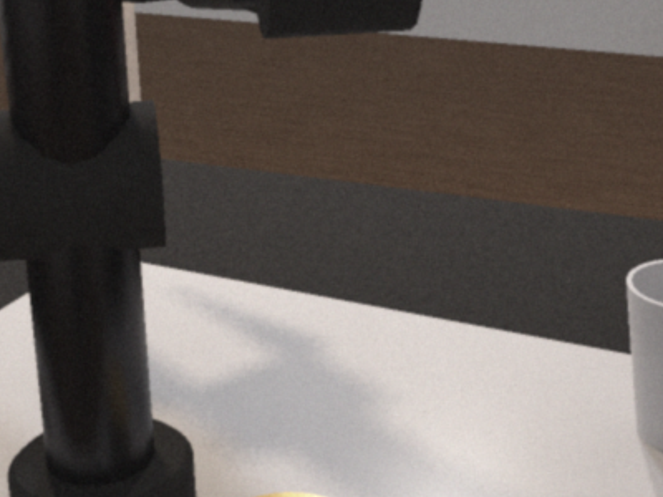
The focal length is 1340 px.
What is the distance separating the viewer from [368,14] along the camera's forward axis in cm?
71.8

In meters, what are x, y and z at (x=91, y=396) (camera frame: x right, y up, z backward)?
(-0.123, -0.076, -0.707)

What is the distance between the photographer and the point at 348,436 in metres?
0.834

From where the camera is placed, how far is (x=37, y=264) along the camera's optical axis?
68.5cm

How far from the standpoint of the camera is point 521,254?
42.78 inches

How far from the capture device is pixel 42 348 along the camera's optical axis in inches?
27.83

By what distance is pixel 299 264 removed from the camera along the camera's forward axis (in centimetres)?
107.9

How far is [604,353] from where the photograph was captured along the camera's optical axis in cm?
92.4

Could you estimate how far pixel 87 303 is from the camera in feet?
2.253

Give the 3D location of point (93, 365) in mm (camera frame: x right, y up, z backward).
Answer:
(-121, -59, -700)

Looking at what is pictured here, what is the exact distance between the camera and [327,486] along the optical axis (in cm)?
78.5
